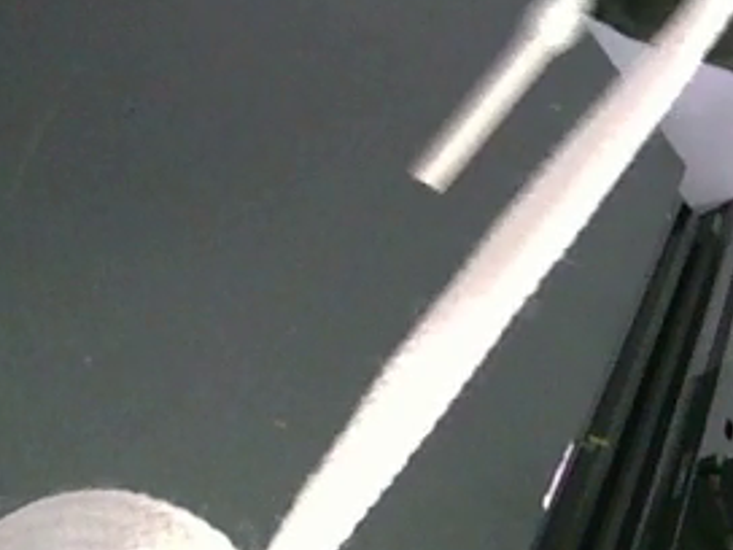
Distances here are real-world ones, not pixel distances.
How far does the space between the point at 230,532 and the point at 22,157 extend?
0.391ft

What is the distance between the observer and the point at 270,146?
37.9 centimetres

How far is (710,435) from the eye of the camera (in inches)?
20.04

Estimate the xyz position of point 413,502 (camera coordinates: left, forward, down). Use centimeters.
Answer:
(-1.4, 35.0, 7.4)

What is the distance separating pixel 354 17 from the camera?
0.467 metres

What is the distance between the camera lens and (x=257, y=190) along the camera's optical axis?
1.185 feet

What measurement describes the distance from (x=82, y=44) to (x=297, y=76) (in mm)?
105

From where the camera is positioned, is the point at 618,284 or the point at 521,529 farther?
the point at 618,284

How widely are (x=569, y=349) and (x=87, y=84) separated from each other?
250 mm

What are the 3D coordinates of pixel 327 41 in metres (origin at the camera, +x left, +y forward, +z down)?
(0.017, 0.441, -0.096)

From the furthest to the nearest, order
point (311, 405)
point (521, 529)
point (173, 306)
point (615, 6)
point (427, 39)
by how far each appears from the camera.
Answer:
1. point (427, 39)
2. point (521, 529)
3. point (311, 405)
4. point (173, 306)
5. point (615, 6)

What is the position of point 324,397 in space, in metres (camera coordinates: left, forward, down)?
(0.014, 0.340, 0.039)

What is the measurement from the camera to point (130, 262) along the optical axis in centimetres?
30.2

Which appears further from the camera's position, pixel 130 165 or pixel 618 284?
pixel 618 284

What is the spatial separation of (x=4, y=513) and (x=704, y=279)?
0.488 m

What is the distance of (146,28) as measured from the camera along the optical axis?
356 mm

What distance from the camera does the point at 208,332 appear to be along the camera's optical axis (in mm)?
314

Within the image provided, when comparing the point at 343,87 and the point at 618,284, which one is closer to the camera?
the point at 343,87

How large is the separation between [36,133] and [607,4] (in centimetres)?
22.1

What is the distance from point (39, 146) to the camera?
29.5 centimetres

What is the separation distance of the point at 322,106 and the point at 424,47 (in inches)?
4.18

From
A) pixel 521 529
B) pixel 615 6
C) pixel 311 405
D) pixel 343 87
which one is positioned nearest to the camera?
pixel 615 6

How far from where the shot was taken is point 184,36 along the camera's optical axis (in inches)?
14.54
